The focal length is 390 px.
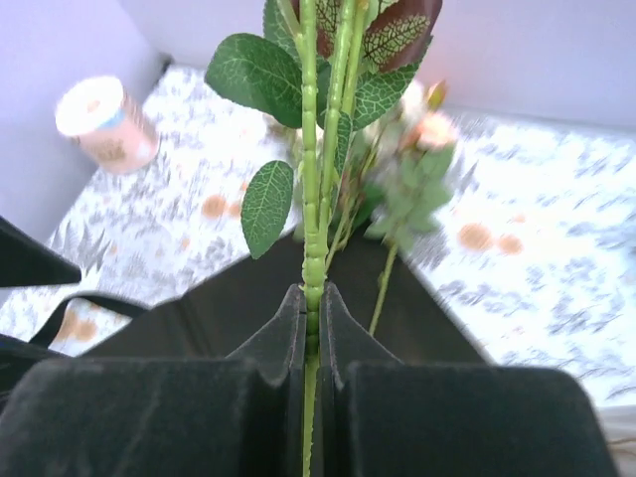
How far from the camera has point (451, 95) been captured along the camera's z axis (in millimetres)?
561

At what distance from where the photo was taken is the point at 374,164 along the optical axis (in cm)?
48.4

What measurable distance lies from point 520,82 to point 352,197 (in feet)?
0.878

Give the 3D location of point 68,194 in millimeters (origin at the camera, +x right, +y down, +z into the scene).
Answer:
(-426, -83, 658)

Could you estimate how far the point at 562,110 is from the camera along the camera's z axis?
511 mm

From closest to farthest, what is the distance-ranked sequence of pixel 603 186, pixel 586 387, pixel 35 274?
pixel 35 274 < pixel 586 387 < pixel 603 186

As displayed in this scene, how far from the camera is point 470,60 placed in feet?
1.647

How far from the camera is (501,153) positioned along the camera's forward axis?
1.676 feet

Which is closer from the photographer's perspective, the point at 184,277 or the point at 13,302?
the point at 184,277

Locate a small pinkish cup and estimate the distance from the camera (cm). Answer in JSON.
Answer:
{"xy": [104, 123], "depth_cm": 54.3}

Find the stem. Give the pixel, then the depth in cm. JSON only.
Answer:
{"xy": [314, 200], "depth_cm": 12.3}

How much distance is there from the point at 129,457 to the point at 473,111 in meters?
0.605

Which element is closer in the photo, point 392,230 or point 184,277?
point 392,230

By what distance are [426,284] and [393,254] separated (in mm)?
52

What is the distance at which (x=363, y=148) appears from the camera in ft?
1.575

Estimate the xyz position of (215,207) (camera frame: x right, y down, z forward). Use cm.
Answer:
(-15.0, -5.2, 56.7)

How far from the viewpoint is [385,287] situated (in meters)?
0.455

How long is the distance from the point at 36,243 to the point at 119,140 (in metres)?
0.336

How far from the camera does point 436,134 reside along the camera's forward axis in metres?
0.484
